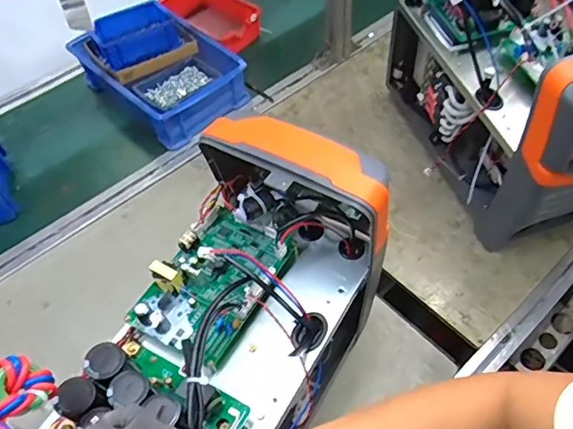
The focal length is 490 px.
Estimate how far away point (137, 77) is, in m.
0.897
